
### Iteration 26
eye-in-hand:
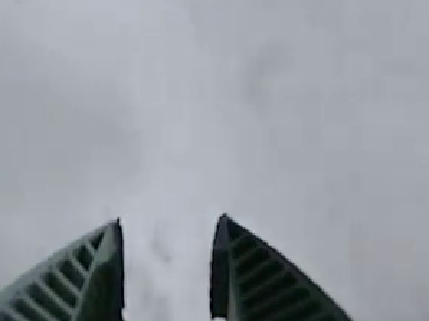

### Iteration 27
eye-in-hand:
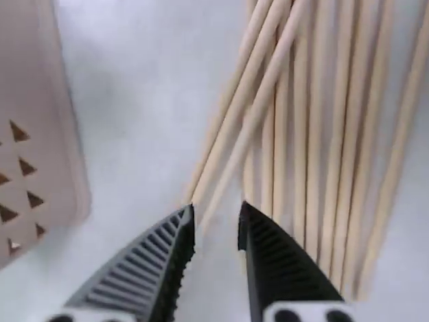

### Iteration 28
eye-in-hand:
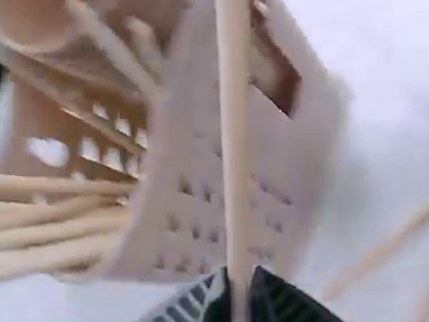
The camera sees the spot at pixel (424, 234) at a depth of 0.274 m.
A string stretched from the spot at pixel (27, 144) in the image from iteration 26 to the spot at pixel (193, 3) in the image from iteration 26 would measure 0.049 m.
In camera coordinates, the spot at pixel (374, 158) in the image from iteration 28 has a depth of 0.293 m.
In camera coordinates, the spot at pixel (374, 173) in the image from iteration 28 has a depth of 0.291 m.
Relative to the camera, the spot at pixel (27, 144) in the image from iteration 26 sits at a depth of 0.143 m.
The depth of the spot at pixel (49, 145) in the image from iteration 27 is 0.169 m.
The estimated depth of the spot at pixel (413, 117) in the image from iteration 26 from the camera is 0.157 m.
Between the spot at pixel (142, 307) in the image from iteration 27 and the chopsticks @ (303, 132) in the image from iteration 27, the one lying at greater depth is the chopsticks @ (303, 132) in the image from iteration 27.
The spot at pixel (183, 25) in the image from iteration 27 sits 0.151 m from the camera.
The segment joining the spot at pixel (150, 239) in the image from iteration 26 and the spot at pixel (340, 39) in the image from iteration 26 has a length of 0.063 m.
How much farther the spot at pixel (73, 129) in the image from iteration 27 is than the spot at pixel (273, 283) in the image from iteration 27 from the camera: 0.086 m.
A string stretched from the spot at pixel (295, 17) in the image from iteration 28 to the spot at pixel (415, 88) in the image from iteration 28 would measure 0.089 m.
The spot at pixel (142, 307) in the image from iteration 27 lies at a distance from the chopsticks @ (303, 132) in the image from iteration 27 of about 0.109 m.
